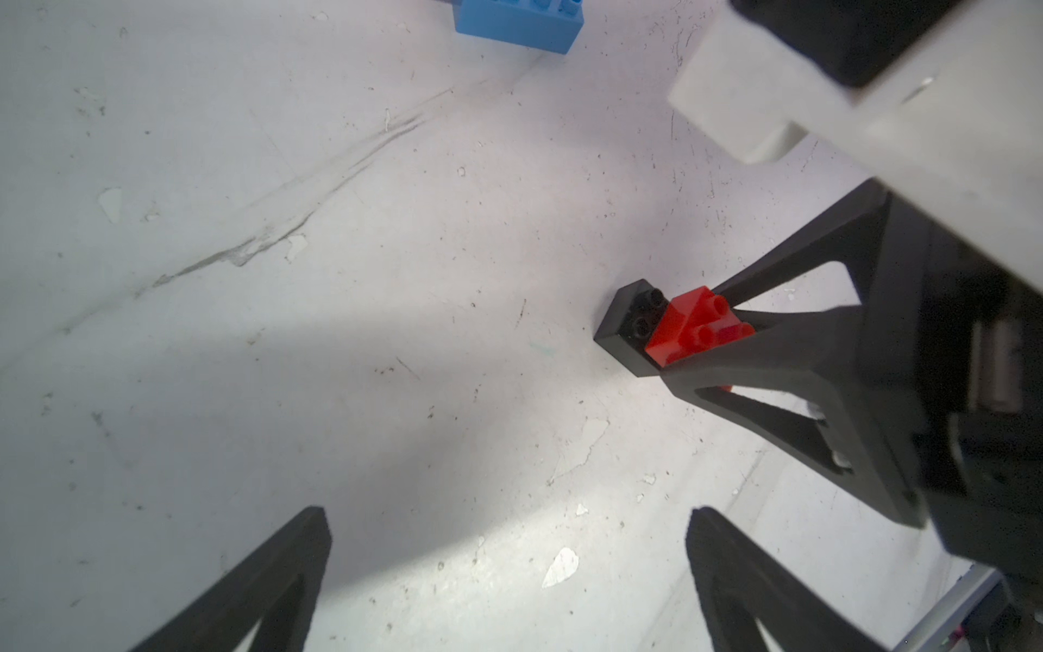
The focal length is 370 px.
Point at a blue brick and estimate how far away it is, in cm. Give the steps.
Pixel: (538, 23)
Endpoints: (456, 26), (581, 26)
Size in pixels = 581 - 456 = 125 px
Physical size ≈ 6.4 cm
Distance from the camera = focal length × physical size / size in pixels = 370 × 6.4 / 125 = 18.9 cm
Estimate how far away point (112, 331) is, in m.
0.117
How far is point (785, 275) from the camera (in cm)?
13.6
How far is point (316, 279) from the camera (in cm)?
14.0
